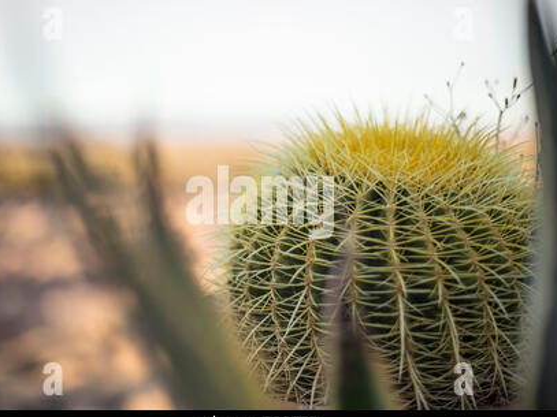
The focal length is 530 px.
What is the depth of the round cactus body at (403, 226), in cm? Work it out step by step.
Endpoints: (229, 264), (529, 264)
Real size ≈ 21.4 cm
Size in pixels = 529 - 229 = 300 px
Depth = focal length · real size / size in pixels = 530 · 21.4 / 300 = 37.8 cm
